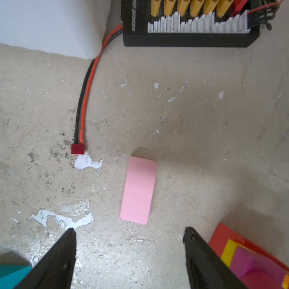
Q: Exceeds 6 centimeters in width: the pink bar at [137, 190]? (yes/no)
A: No
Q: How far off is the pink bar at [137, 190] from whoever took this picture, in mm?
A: Approx. 165 millimeters
